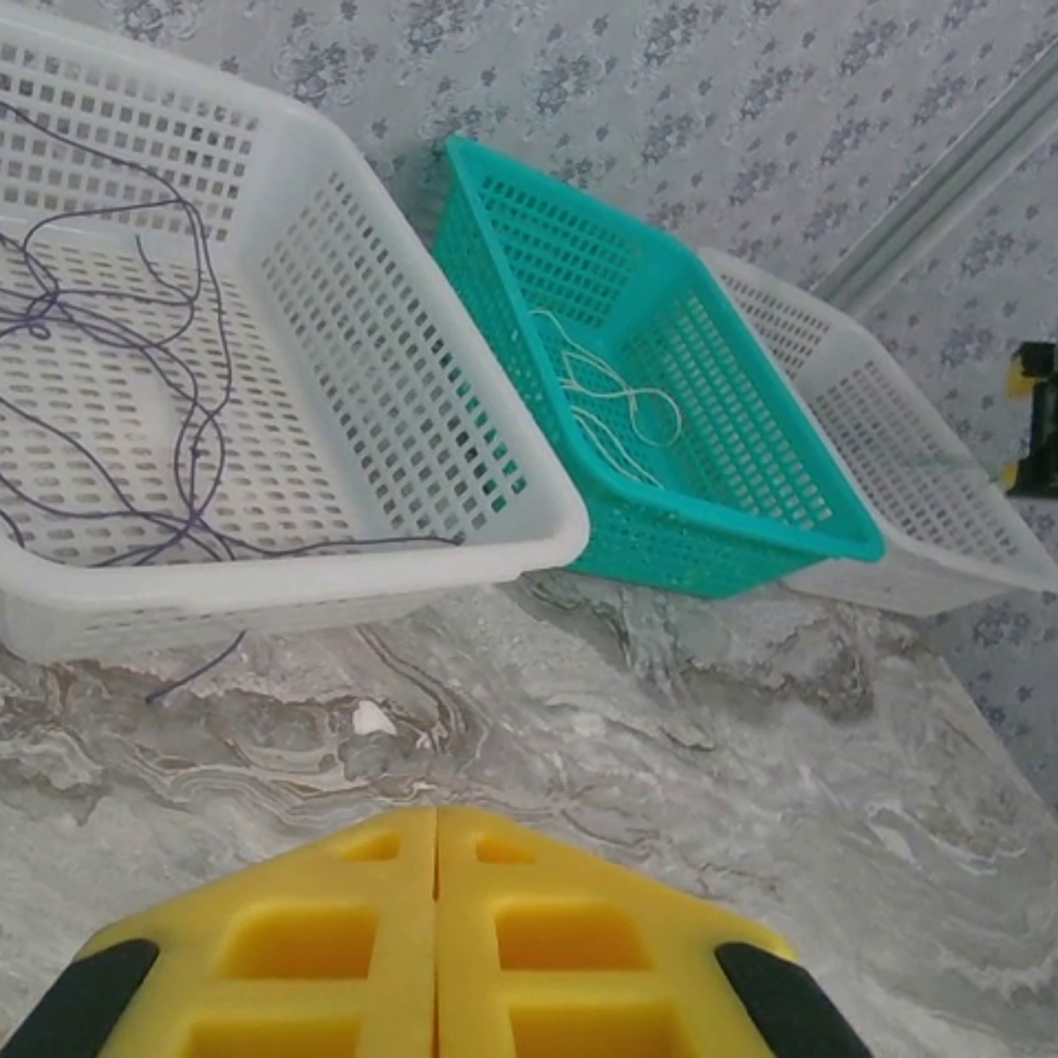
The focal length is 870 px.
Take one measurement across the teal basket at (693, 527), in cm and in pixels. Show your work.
True size ≈ 37.3 cm
Edges: (469, 141), (751, 586)
Size in pixels = √((751 − 469)² + (586 − 141)²) = 527 px
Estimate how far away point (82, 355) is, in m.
0.434
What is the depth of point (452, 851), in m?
0.078
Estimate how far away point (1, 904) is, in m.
0.273
